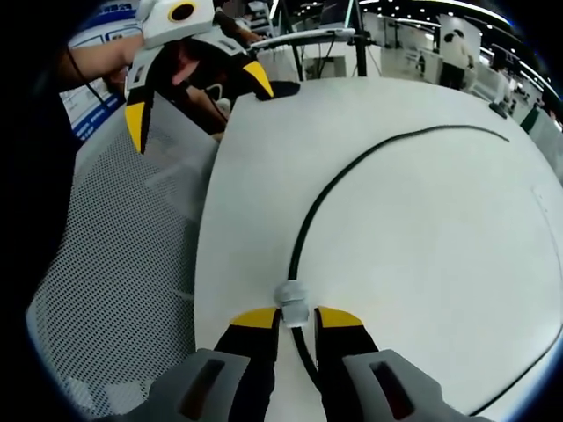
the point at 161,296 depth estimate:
146 millimetres
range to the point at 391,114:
246 millimetres
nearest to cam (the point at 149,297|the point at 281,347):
The point at 281,347
